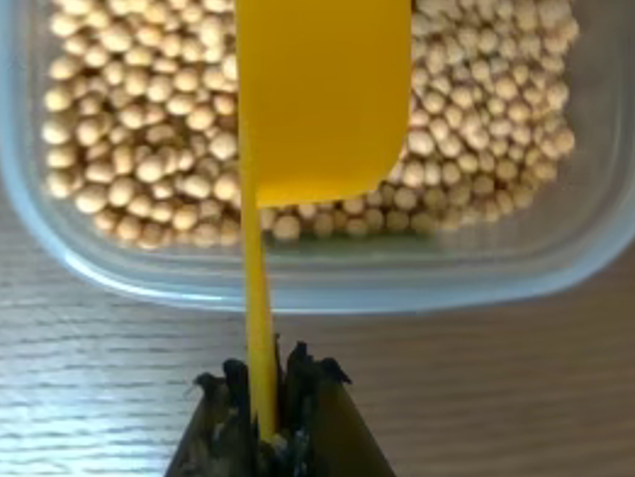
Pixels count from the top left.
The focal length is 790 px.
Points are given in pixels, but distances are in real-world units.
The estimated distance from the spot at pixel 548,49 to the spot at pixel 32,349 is 18.4 centimeters.
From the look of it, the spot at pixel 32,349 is 25.6 centimeters from the camera.
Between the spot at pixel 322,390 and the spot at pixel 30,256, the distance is 18.9 centimeters.
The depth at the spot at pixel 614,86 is 20.2 centimeters.
